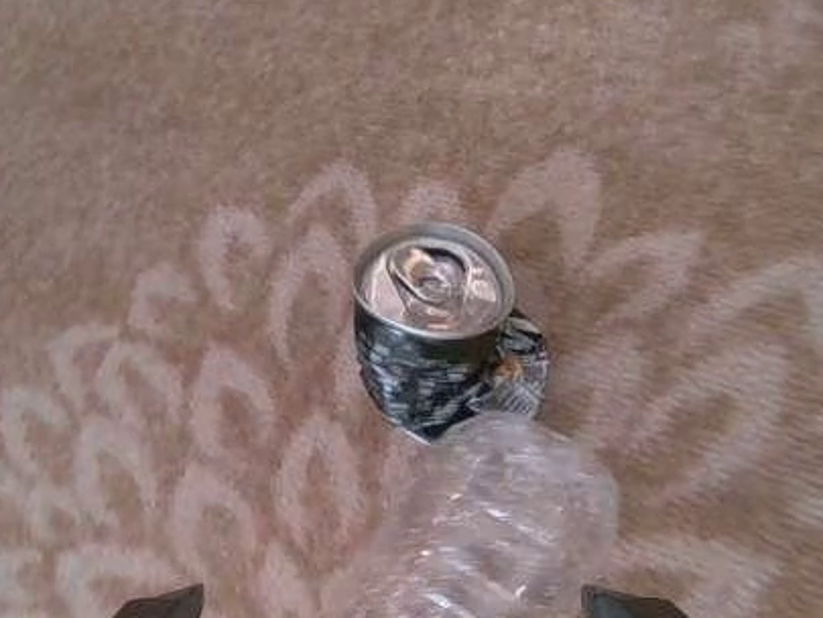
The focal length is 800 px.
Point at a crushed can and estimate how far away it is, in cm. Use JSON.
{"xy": [431, 328], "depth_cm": 26.3}
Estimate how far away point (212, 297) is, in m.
0.355
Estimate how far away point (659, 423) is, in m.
0.265
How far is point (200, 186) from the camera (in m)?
0.381
